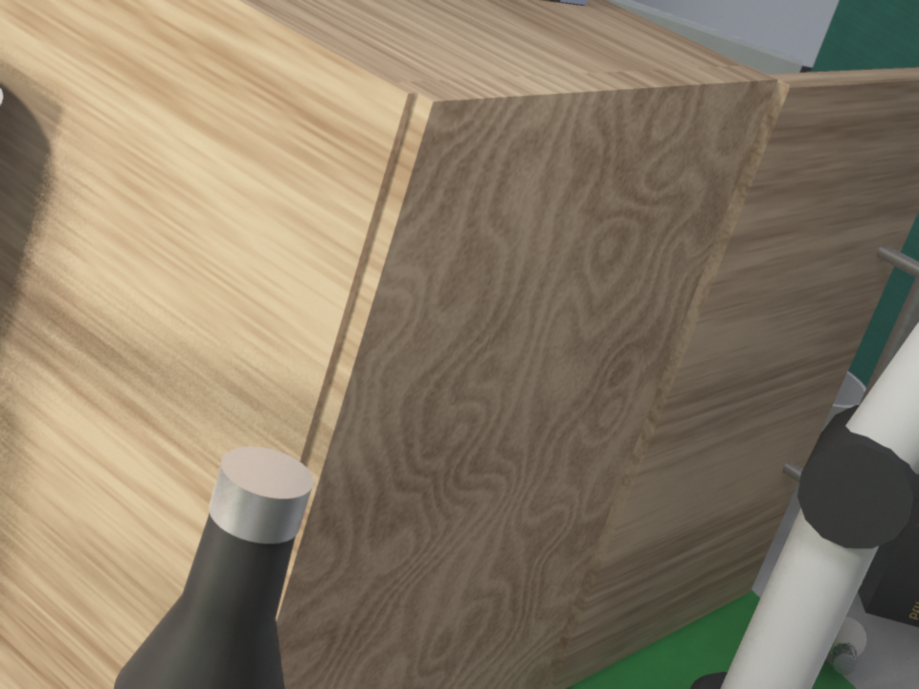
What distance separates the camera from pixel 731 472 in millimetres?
896

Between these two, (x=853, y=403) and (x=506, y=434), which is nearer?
(x=506, y=434)

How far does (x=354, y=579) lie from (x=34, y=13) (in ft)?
0.840

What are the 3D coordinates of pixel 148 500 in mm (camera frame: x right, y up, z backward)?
(-123, -62, -653)

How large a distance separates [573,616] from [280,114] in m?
0.364

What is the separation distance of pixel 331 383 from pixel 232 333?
4.8 cm

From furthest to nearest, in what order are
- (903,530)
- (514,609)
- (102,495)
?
(903,530), (514,609), (102,495)

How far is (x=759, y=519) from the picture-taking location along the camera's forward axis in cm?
96.7

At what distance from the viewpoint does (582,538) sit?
80.6cm

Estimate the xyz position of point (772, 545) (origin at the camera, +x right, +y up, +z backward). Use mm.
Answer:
(206, -133, -1089)

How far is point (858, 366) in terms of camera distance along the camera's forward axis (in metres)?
3.213

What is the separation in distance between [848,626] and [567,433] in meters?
0.324

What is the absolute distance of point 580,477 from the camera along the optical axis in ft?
2.523

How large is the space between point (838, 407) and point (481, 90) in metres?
0.543

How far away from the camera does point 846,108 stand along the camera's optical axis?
2.550 ft

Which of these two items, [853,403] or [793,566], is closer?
[793,566]

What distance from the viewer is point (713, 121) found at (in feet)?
2.283

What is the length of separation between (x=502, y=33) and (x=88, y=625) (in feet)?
0.977

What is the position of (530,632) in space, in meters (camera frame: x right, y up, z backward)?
(0.035, -0.142, -0.814)

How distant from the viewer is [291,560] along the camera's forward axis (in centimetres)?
61.3

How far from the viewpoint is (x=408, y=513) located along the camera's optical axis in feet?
2.167

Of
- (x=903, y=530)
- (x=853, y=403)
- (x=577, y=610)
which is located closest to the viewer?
(x=577, y=610)
